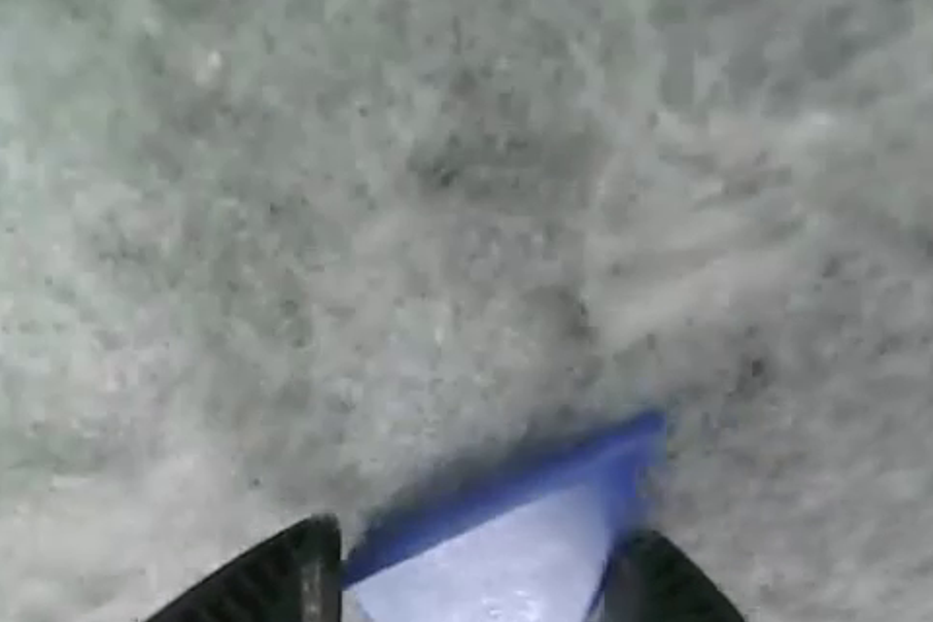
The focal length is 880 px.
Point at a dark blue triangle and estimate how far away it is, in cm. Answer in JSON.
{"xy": [508, 609], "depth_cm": 11.3}
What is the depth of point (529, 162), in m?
0.10
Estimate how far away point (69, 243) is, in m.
0.10
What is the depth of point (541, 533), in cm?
11.0
